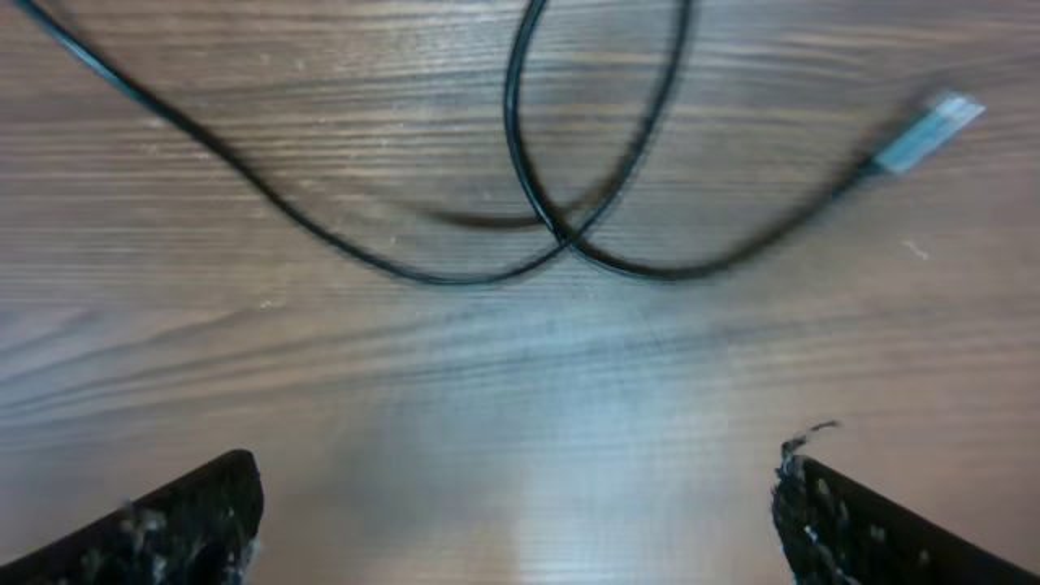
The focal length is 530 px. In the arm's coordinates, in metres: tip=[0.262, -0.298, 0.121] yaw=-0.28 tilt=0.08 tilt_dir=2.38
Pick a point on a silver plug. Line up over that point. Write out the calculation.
Silver plug: at (951, 111)
Where the gripper would land: (541, 253)
Error right in the picture ≈ 0.134 m
Error up in the picture ≈ 0.056 m
Picture right, in the arm's axes = (cos(yaw), sin(yaw)) = (cos(-0.28), sin(-0.28)) = (0.961, -0.276)
Picture up, in the arm's axes = (-sin(yaw), cos(yaw)) = (0.276, 0.961)
Move = error right · picture right + error up · picture up = 0.134 · (0.961, -0.276) + 0.056 · (0.276, 0.961) = (0.144, 0.017) m
Target = tip + move = (0.262, -0.298) + (0.144, 0.017) = (0.406, -0.281) m
Length of the move = √(0.144² + 0.017²) = 0.145 m
Lined up to begin with (within 0.02 m)? 0.145 ≥ 0.02, so no
